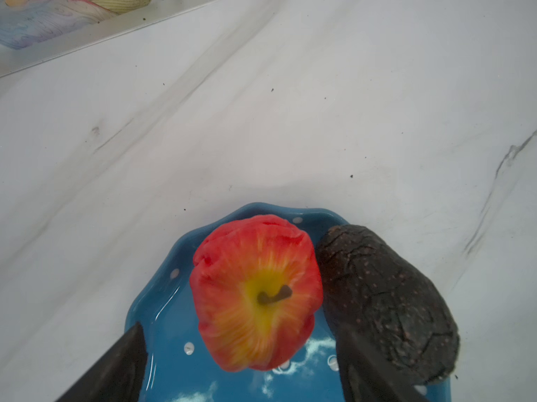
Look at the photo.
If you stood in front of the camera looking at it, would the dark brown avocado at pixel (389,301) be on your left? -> Yes
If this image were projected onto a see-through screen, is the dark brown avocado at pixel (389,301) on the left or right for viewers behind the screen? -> Left
